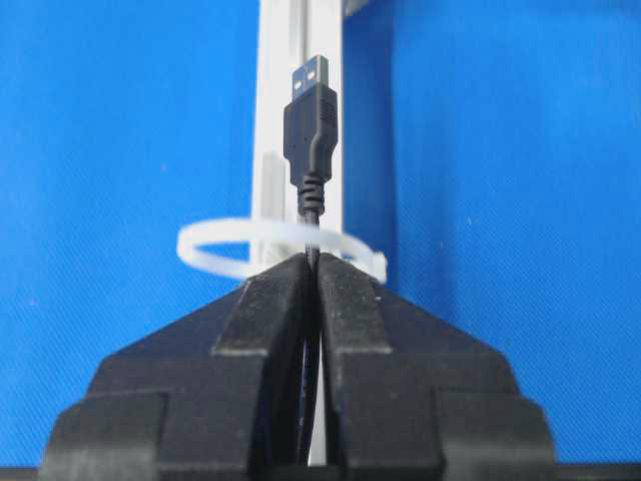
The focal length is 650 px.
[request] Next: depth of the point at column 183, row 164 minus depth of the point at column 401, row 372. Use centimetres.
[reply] Relative to the point at column 401, row 372, the point at column 183, row 164 is further back by 15.9 centimetres.
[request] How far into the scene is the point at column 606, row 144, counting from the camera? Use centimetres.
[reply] Seen from the camera, the point at column 606, row 144 lies at a depth of 24.8 centimetres.
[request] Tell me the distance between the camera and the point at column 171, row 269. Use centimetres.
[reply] The scene depth at the point at column 171, row 269 is 22.3 centimetres.
